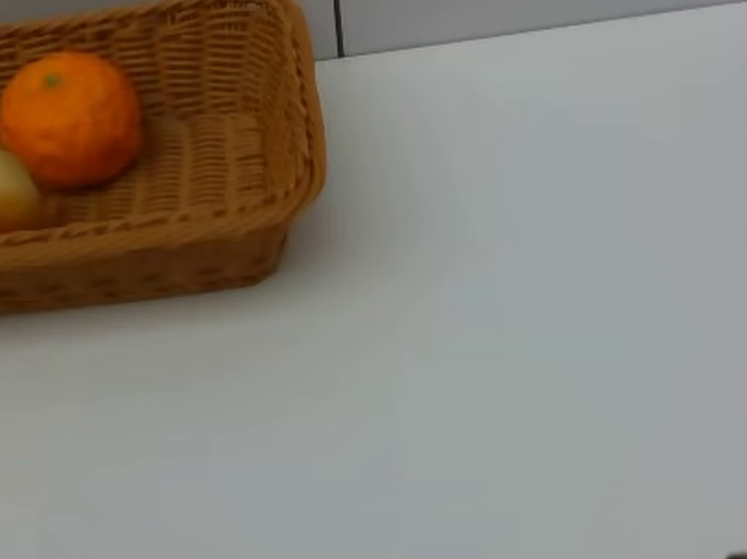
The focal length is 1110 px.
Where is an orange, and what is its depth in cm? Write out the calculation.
Pixel: (69, 120)
Endpoints: (70, 52), (70, 187)
Size in the image = 187 - 52 = 135 px
Real size ≈ 7.0 cm
Distance from the camera = focal length · real size / size in the image = 1110 · 7.0 / 135 = 57.6 cm
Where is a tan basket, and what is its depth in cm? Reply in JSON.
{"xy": [196, 220], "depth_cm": 48.6}
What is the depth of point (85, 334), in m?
0.542
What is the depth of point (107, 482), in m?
0.476
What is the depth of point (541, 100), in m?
0.627
